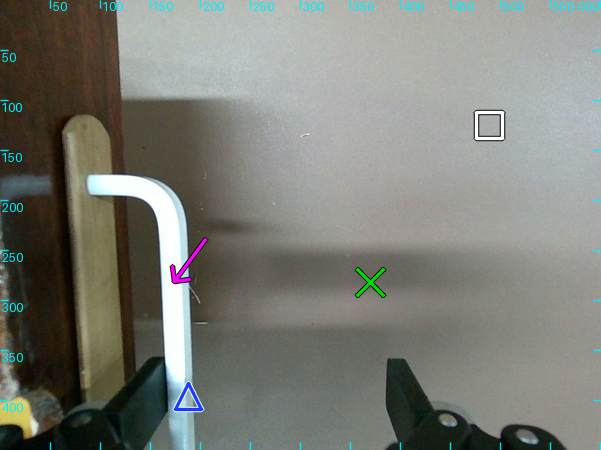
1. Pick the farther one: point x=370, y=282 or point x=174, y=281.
Point x=370, y=282, by depth.
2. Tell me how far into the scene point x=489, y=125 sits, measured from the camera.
Somewhere near 27 cm.
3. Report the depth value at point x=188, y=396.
Maybe 14 cm.
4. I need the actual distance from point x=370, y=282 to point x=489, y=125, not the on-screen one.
My estimate is 15 cm.
